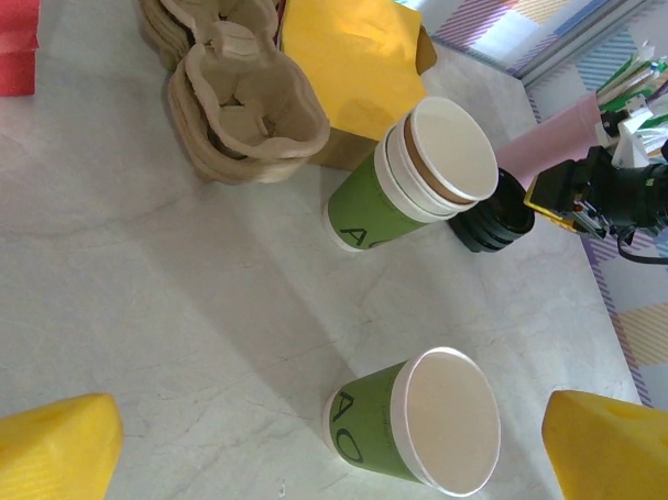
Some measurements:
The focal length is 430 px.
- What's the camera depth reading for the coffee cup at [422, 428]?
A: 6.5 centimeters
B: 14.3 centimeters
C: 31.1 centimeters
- C: 31.1 centimeters
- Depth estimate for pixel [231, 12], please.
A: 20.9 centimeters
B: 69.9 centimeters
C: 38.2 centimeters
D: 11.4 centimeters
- C: 38.2 centimeters
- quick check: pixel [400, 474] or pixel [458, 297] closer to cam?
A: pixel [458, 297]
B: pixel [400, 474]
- B: pixel [400, 474]
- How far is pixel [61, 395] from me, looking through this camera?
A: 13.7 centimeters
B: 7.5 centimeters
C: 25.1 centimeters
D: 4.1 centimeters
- C: 25.1 centimeters
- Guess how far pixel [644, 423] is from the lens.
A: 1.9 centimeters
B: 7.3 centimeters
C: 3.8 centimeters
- B: 7.3 centimeters
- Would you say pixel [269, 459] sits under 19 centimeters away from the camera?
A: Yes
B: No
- B: No
